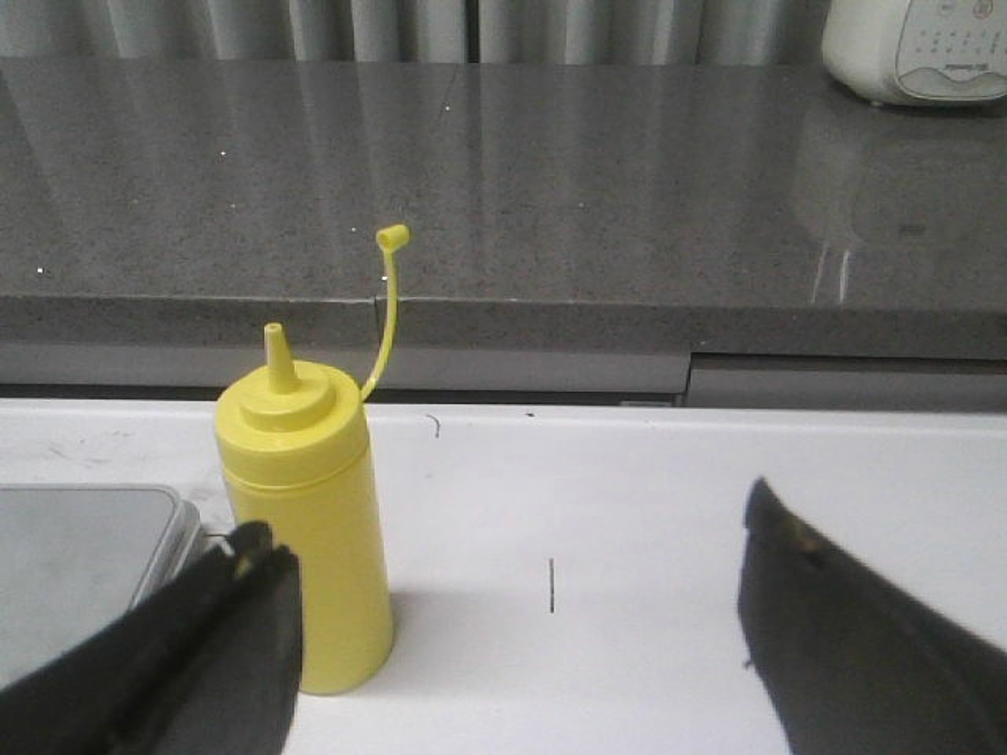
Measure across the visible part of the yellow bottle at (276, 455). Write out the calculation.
Real size ≈ 6.0 cm
Opposite edges: (221, 454), (370, 459)
Size in pixels = √((370 − 221)² + (459 − 454)²) = 149 px
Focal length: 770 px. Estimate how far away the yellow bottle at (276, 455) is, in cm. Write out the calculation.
Distance from the camera = focal length × real size ÷ size in pixels = 770 × 6.0 ÷ 149 = 31.0 cm
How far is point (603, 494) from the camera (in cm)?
50.6
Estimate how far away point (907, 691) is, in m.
0.071
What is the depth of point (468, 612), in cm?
43.1
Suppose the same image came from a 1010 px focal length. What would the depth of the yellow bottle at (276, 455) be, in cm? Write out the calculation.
Distance from the camera = focal length × real size ÷ size in pixels = 1010 × 6.0 ÷ 149 = 40.7 cm
